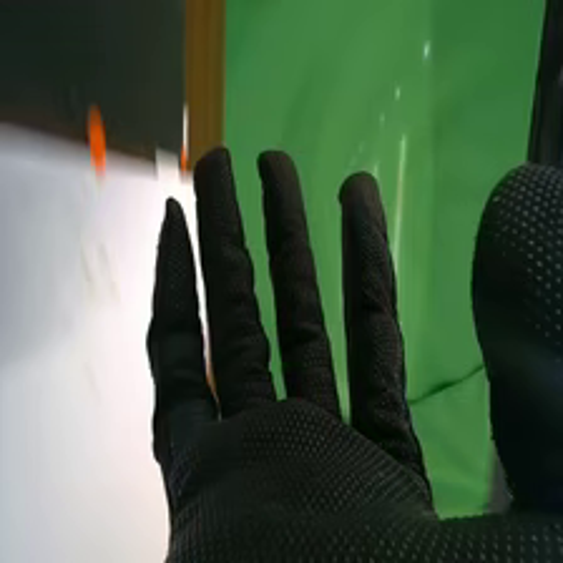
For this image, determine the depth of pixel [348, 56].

Estimated at 1.114 meters.

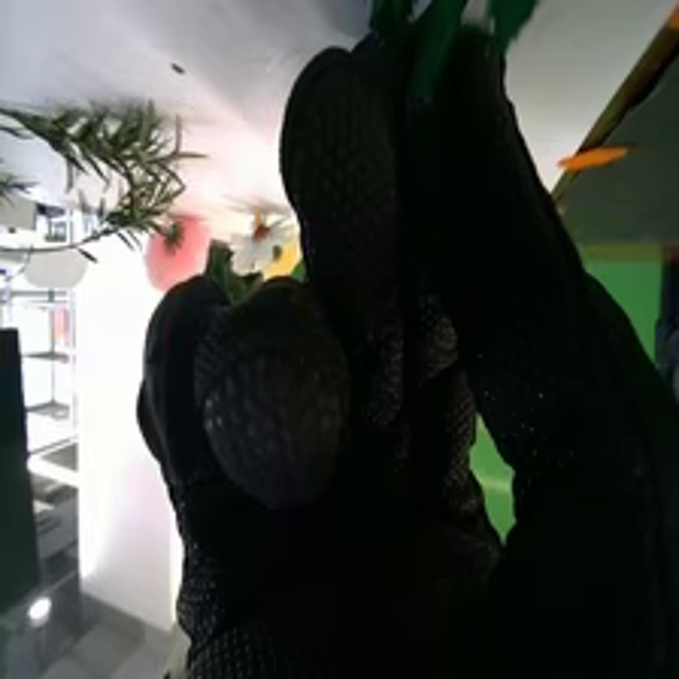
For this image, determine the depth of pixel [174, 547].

Estimated at 2.753 meters.

